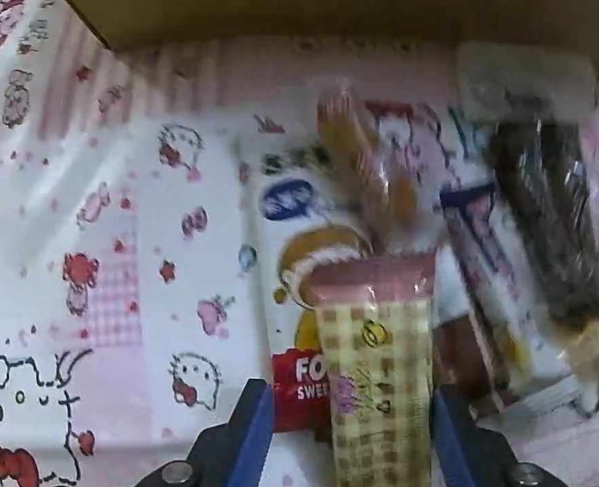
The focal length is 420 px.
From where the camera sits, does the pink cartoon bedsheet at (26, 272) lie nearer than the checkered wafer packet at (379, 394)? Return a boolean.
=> false
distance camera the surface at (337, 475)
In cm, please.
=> ~10.8 centimetres
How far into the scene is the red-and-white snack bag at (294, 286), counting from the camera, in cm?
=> ~12.6 centimetres
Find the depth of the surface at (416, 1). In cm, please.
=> ~14.0 centimetres
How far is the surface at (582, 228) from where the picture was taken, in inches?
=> ~5.8 inches
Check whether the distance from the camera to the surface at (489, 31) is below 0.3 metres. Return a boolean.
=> true
